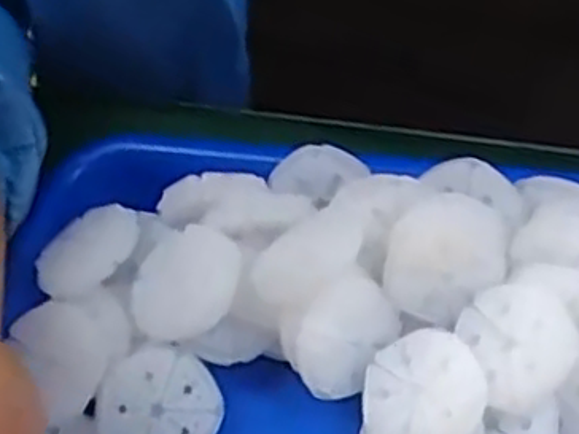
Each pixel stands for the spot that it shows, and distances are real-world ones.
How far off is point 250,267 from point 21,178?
0.292 ft

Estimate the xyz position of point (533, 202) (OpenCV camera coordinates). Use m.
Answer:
(0.079, -0.005, 0.299)

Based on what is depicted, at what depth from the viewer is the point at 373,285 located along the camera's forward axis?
29.6cm

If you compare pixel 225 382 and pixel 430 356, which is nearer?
pixel 430 356

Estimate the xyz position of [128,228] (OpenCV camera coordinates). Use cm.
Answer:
(-5.5, 0.4, 32.0)

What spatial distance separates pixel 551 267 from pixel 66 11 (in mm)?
204

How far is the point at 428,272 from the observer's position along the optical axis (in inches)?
11.47

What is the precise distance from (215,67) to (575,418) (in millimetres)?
196

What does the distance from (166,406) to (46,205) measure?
3.58 inches

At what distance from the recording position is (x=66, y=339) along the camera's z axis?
304 millimetres

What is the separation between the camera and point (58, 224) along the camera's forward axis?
336 millimetres

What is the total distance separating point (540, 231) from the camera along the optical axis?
293 mm

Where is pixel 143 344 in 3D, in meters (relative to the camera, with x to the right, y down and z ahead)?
(-0.047, 0.041, 0.308)

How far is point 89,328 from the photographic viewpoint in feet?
1.004

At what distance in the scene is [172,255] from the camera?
1.020 feet

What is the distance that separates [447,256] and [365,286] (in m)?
0.028

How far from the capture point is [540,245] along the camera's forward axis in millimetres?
291

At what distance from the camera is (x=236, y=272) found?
297 millimetres

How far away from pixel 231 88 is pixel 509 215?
14.0 centimetres
